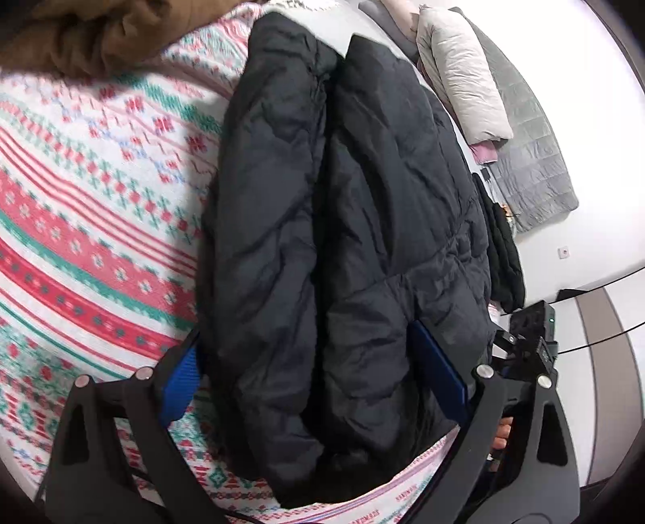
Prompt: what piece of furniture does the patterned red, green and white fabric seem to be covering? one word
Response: Bed

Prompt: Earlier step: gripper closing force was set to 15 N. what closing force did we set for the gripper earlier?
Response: The gripper closing force was set to 15 N.

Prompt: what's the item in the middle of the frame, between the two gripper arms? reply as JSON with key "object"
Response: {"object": "folded puffer jacket"}

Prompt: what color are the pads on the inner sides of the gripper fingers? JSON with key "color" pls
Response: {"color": "blue"}

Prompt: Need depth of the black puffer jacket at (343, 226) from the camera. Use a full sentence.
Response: Relative to the camera, the black puffer jacket at (343, 226) sits at a depth of 106 millimetres.

